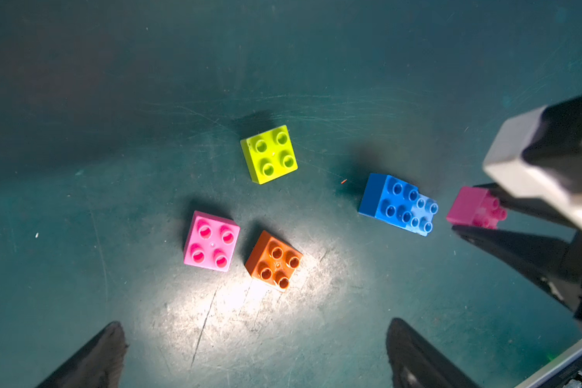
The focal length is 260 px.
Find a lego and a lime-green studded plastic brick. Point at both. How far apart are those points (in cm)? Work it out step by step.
Lego: at (215, 231), depth ≈ 17.8 cm
Lime-green studded plastic brick: at (266, 149), depth ≈ 17.9 cm
Difference across the image ≈ 6.3 cm
Depth difference = 17.9 - 17.8 = 0.1 cm
Total distance = √(difference across the image² + depth difference²) = √(6.3² + 0.1²) = 6.3 cm
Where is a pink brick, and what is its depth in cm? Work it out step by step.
Location: (476, 209)
Edges: (475, 225), (480, 188)
Span in pixels = √((480 - 475)² + (225 - 188)²) = 37 px
Real span ≈ 2.9 cm
Depth = focal length × real span / span in pixels = 260 × 2.9 / 37 = 20.4 cm
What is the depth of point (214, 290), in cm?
20.0
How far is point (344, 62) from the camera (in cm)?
21.1
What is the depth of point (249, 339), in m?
0.212
